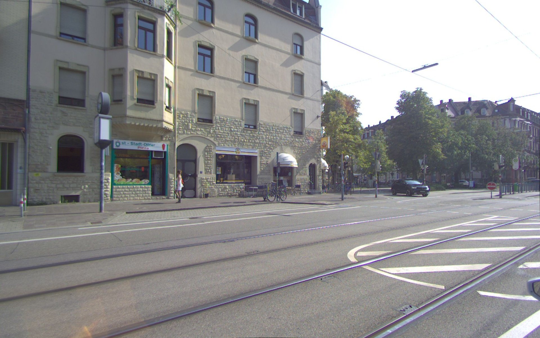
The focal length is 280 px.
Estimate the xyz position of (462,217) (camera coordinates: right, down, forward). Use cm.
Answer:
(694, 164, 1008)

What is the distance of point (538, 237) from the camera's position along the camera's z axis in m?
6.85

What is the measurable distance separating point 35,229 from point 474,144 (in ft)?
185

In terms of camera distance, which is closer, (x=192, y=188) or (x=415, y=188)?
(x=192, y=188)

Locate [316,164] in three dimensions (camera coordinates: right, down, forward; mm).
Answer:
(4247, -646, 26267)

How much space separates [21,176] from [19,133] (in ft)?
6.86

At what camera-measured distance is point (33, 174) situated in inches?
555

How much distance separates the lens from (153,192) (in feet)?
62.1

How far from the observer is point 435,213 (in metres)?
11.4

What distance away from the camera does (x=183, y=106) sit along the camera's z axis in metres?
18.8

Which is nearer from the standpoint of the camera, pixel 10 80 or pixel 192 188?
pixel 10 80

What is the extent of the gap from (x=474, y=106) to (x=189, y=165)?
75541 mm

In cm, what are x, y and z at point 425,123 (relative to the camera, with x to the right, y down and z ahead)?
(2002, -596, 3619)

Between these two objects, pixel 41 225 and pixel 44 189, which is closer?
pixel 41 225

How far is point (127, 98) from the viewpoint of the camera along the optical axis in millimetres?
15814

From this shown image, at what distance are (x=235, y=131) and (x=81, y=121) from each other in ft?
31.7

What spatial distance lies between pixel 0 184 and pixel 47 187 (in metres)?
1.84

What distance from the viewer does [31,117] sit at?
14120 mm

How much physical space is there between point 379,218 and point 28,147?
55.6 feet

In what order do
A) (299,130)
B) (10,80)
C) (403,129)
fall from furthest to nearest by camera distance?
(403,129), (299,130), (10,80)

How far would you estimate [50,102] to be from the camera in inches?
574

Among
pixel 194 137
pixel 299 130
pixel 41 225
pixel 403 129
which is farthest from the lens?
pixel 403 129

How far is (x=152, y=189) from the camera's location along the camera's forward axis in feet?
61.8
